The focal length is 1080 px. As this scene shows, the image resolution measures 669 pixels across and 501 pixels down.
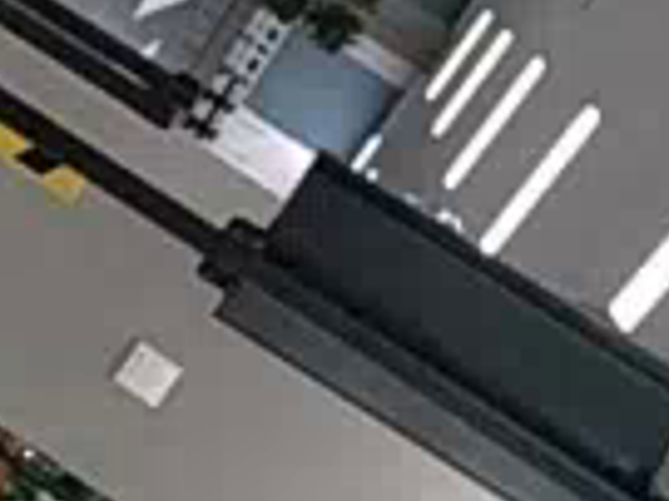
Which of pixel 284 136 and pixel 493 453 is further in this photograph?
pixel 284 136

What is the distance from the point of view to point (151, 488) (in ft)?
8.45

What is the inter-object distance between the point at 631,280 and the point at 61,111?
281.7 centimetres

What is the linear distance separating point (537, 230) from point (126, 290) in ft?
13.14

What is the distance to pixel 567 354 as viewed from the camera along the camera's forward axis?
1769 millimetres

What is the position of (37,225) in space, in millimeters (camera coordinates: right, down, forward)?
(-682, -56, 2391)

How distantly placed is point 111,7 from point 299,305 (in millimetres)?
4133

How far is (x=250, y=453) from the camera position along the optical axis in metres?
2.54

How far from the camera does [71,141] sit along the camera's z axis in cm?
165.4

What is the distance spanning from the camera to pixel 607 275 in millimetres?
4844

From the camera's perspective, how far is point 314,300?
1673 mm

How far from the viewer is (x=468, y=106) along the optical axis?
379.00 inches

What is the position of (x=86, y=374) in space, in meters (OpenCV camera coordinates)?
(-0.588, 0.295, 2.497)

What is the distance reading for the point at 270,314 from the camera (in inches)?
68.33

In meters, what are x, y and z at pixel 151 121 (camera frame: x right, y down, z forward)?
(-0.425, -0.298, 2.443)

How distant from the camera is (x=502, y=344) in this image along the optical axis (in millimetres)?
1754

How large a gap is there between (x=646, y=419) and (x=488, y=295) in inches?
11.91

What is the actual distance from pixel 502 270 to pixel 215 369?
35.71 inches

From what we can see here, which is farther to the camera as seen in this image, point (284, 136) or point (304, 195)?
point (284, 136)

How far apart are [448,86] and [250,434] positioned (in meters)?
8.63
